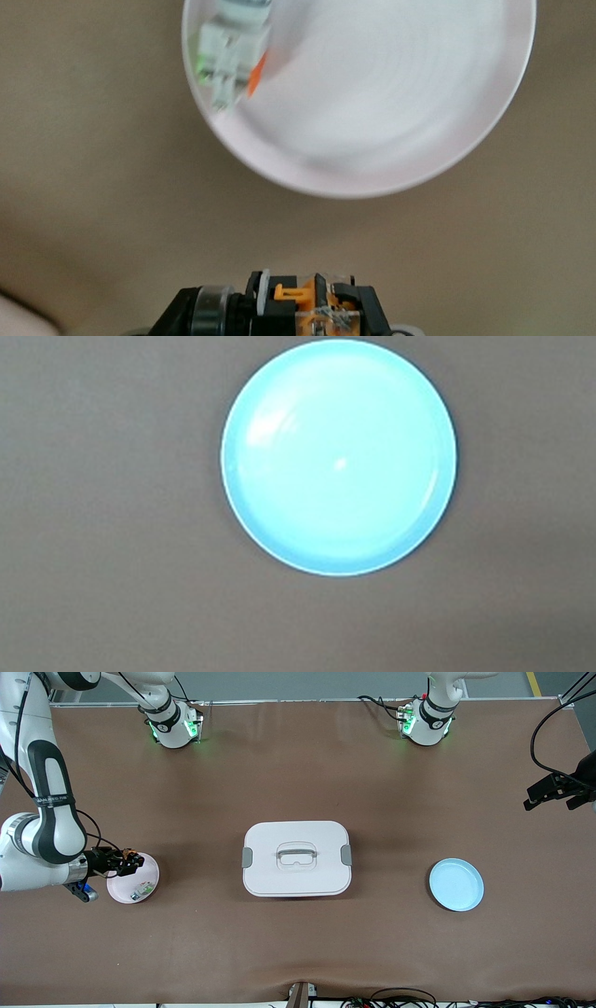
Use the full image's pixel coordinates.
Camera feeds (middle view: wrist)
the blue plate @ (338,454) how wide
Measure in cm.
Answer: 18.9 centimeters
